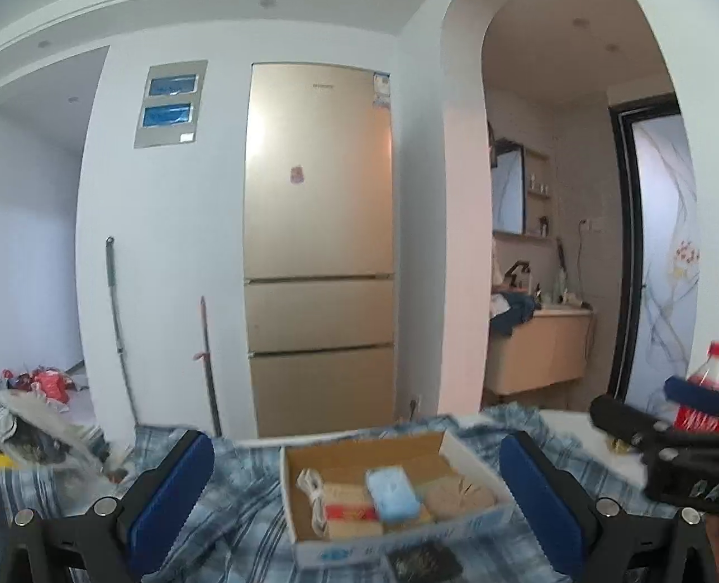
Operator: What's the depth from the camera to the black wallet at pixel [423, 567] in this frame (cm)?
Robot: 22.7 cm.
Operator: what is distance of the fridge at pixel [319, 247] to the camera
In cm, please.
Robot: 115.3 cm.
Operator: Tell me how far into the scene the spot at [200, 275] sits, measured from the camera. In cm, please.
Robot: 150.9 cm.
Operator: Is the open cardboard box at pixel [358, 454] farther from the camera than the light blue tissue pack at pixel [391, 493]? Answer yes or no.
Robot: Yes.
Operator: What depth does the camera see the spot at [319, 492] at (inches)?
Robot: 13.5 in.
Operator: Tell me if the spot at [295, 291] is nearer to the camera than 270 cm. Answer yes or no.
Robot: Yes.
